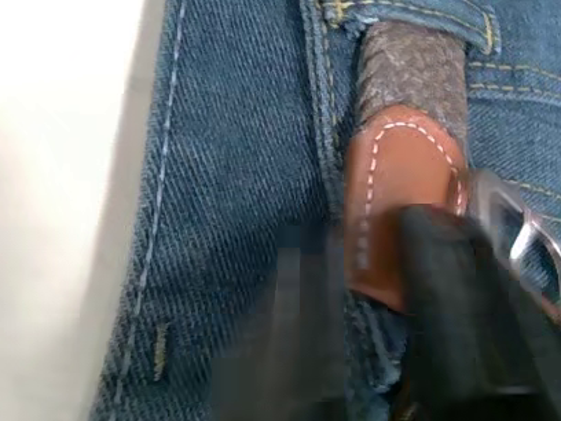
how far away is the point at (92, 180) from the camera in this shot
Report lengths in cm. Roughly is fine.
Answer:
Depth: 10 cm.
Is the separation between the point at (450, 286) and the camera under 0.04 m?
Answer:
no
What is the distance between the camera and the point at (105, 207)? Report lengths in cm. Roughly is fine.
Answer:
Its depth is about 10 cm.
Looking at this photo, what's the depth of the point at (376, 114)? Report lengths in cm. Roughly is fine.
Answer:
Around 10 cm.
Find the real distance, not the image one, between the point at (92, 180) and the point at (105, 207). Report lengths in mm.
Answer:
Just about 5 mm.
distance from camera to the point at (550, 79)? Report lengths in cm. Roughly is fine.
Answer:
13 cm.
